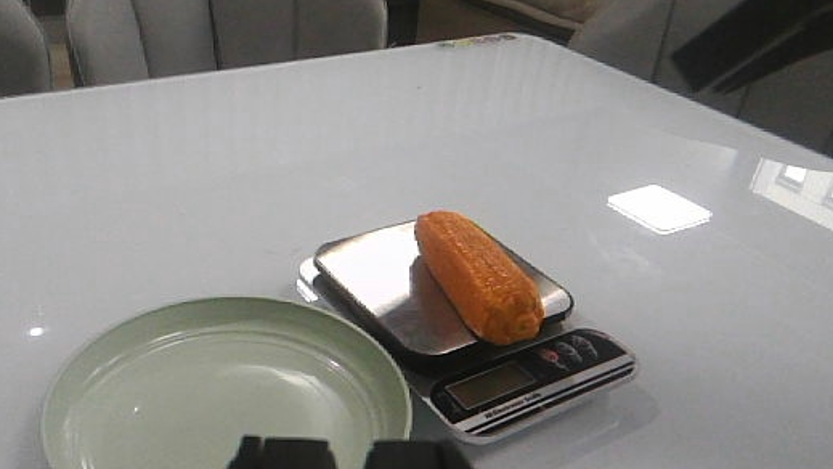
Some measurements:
Q: Before the grasp: does the corn fit within a 2cm grip aperture? Return a boolean.
A: False
